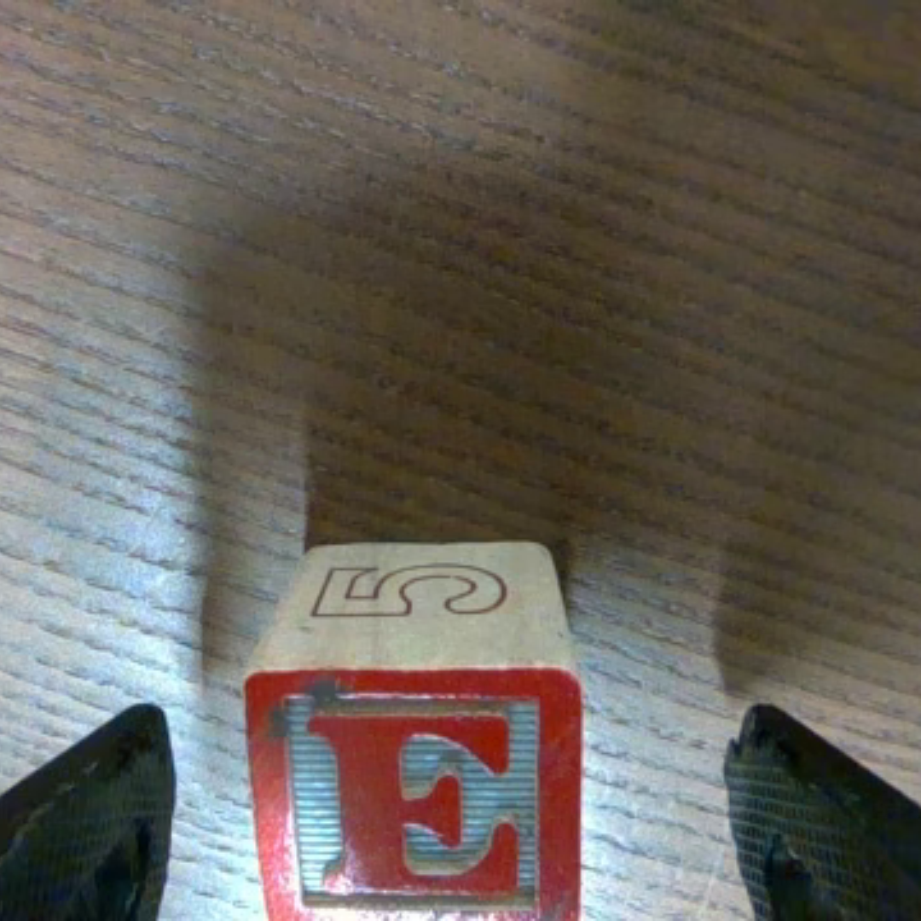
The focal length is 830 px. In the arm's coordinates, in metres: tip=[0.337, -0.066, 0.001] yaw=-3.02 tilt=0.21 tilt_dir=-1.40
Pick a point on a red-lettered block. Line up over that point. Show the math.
Red-lettered block: at (413, 689)
Going straight down, the gripper lands at: (435, 755)
Error right in the picture ≈ -0.002 m
Error up in the picture ≈ 0.018 m
Picture right, in the arm's axes = (cos(yaw), sin(yaw)) = (cos(-3.02), sin(-3.02)) = (-0.993, -0.121)
Picture up, in the arm's axes = (-sin(yaw), cos(yaw)) = (0.121, -0.993)
Move = error right × picture right + error up × picture up = -0.002 × (-0.993, -0.121) + 0.018 × (0.121, -0.993) = (0.004, -0.018) m
New position = tip + move = (0.337, -0.066) + (0.004, -0.018) = (0.341, -0.084) m
Distance to move = √(0.004² + (-0.018)²) = 0.018 m
Lined up to begin with (within 0.02 m)? 0.018 < 0.02, so yes
